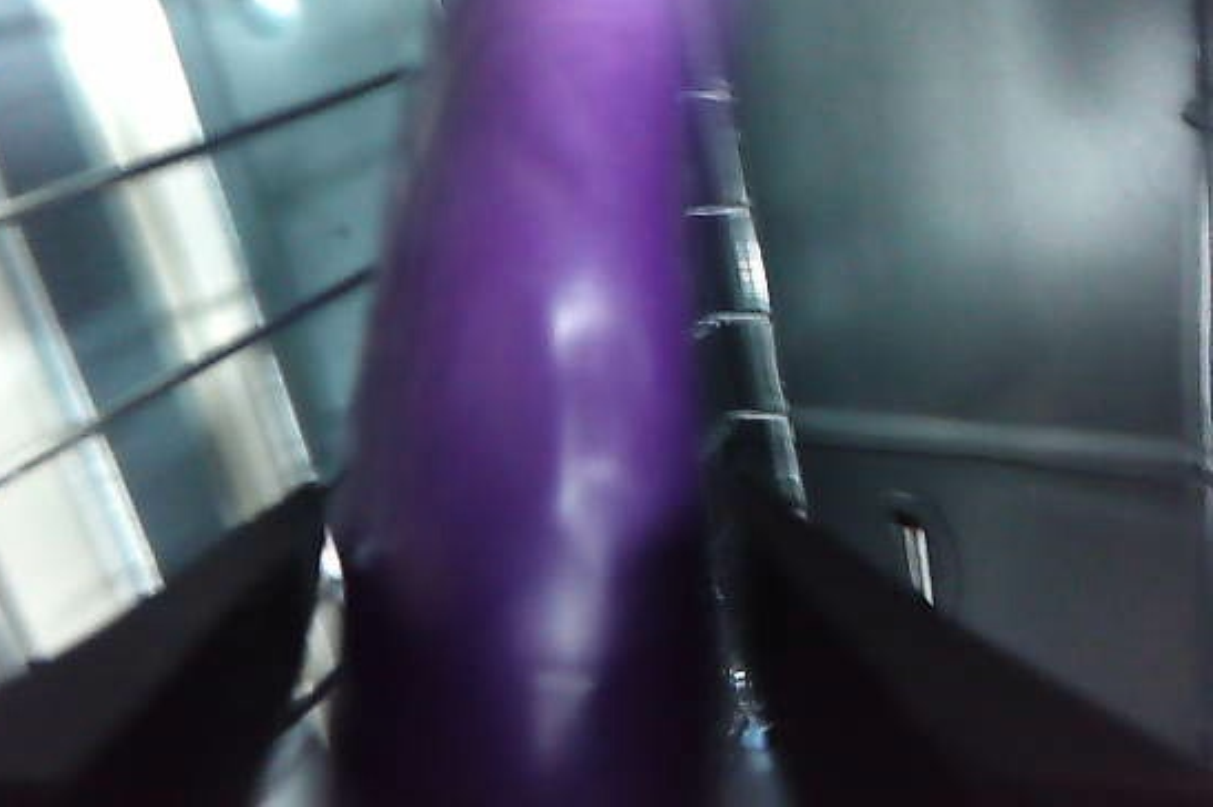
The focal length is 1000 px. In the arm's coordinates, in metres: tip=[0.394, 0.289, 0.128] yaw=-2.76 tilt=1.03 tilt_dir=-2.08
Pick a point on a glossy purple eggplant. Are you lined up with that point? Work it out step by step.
Glossy purple eggplant: pixel (537, 389)
Spot straight below the gripper: (91, 494)
Offset right in the picture ≈ -0.027 m, ignoring height (the point only appears right of the landing spot because of the viewpoint)
Offset up in the picture ≈ 0.012 m
Picture right, in the arm's axes = (cos(yaw), sin(yaw)) = (cos(-2.76), sin(-2.76)) = (-0.928, -0.372)
Picture up, in the arm's axes = (-sin(yaw), cos(yaw)) = (0.372, -0.928)
Move = offset right × picture right + offset up × picture up = -0.027 × (-0.928, -0.372) + 0.012 × (0.372, -0.928) = (0.030, -0.001) m
New position = tip + move = (0.394, 0.289) + (0.030, -0.001) = (0.424, 0.288) m
Length of the move = √(0.030² + (-0.001)²) = 0.030 m
Lined up (within 0.02 m)? 0.030 ≥ 0.02, so no
